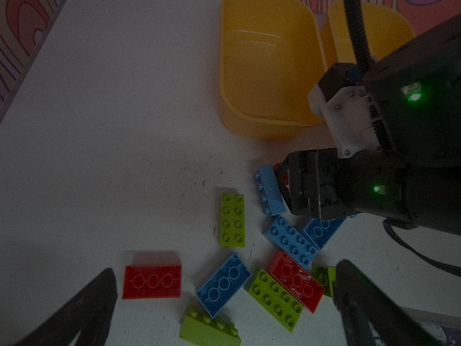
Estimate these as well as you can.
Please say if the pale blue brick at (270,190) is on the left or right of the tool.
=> Right.
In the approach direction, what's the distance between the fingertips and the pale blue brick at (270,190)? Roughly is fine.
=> 0.16 m.
